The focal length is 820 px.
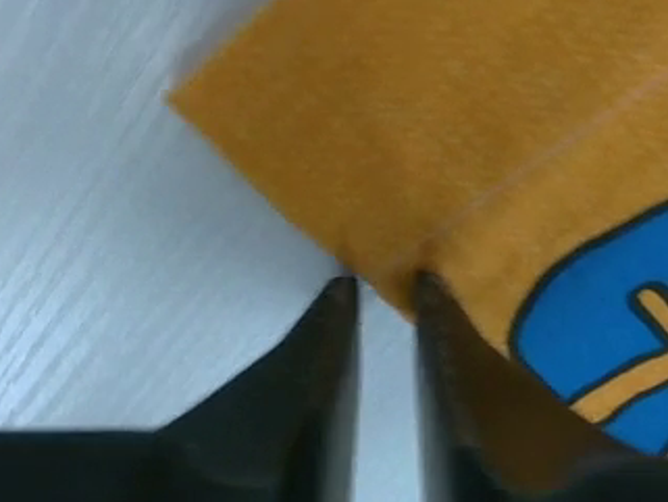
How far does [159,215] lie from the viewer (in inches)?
5.51

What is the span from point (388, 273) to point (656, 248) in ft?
0.157

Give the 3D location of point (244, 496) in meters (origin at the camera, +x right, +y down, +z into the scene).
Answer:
(-0.005, 0.013, 0.043)

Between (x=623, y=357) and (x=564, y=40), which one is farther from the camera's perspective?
(x=623, y=357)

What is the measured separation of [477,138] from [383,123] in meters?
0.015

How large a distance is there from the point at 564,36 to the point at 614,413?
8.2 cm

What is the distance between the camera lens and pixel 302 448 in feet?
0.246

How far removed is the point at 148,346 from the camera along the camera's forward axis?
15.7 cm

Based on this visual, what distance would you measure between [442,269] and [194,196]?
45 mm

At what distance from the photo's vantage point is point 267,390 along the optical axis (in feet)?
0.305

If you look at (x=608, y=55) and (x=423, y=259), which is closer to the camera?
(x=608, y=55)

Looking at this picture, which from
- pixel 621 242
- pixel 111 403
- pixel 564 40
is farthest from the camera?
pixel 111 403

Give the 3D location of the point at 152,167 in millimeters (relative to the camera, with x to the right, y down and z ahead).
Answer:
(-30, -14, 134)

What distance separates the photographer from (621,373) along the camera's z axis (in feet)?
0.520

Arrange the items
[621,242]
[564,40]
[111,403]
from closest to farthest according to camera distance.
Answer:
1. [564,40]
2. [621,242]
3. [111,403]

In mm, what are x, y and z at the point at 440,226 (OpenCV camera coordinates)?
(18, -4, 139)

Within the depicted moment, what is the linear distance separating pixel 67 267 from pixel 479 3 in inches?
3.32

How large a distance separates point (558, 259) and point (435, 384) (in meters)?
0.056

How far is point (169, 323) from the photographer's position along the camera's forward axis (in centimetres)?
15.4

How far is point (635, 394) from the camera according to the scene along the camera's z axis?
162mm

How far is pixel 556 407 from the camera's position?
8.7cm

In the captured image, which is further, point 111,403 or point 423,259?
point 111,403

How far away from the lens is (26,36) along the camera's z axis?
121 millimetres
